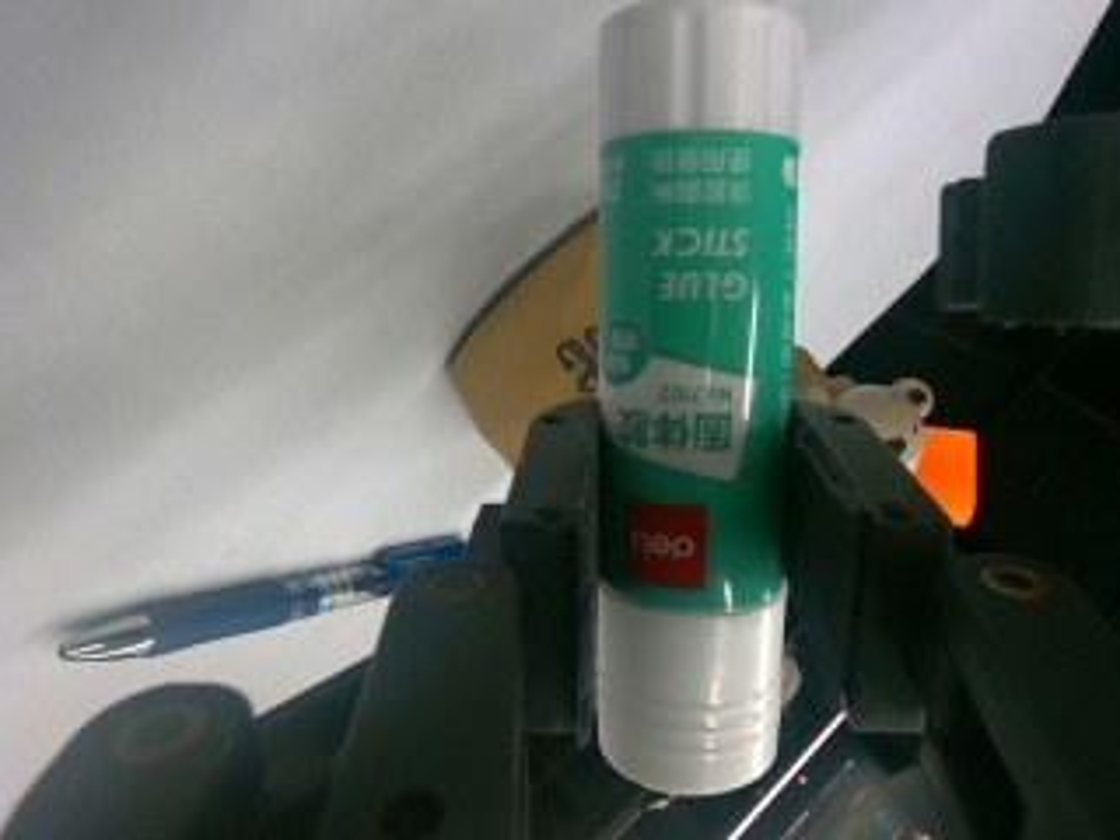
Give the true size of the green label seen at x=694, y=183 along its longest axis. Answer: 49 millimetres
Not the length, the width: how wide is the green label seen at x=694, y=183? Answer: 20 millimetres
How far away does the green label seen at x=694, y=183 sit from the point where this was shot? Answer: 74 millimetres
